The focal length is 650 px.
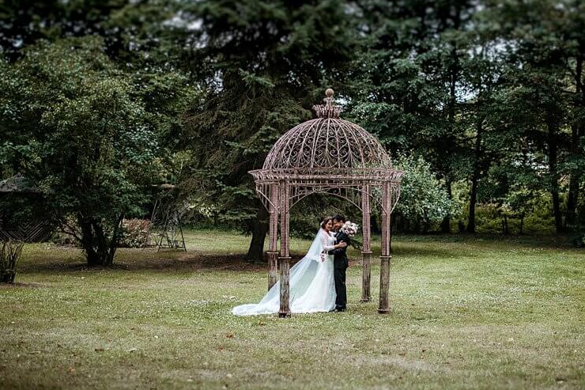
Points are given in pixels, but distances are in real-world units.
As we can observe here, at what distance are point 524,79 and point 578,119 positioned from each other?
12.2m

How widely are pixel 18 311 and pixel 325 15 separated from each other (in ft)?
31.3

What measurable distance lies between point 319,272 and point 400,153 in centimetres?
1416

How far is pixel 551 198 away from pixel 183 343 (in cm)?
3199

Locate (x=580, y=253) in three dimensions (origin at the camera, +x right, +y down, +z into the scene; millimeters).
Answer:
(10628, 2155, 23443)

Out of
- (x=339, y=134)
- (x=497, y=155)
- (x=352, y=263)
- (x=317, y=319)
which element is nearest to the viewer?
(x=317, y=319)

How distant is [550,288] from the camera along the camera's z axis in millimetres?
16669

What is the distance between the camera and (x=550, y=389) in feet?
22.7

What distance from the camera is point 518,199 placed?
1078 inches

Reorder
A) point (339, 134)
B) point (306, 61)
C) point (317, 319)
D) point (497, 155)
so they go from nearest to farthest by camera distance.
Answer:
point (306, 61), point (317, 319), point (339, 134), point (497, 155)

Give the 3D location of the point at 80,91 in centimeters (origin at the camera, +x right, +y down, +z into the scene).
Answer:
(-606, -296, 1912)

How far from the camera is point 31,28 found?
5.12 metres

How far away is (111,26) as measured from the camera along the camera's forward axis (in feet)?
17.2

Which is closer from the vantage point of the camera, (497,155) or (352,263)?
(352,263)

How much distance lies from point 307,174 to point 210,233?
1110 inches

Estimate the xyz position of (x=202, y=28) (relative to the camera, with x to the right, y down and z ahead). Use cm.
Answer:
(-75, -139, 555)

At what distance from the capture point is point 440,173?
32027 millimetres

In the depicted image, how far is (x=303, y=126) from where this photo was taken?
42.3 feet

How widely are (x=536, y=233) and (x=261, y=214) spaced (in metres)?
17.3

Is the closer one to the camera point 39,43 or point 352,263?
point 39,43

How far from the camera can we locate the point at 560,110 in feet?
57.8

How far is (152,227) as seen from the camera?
29221 mm
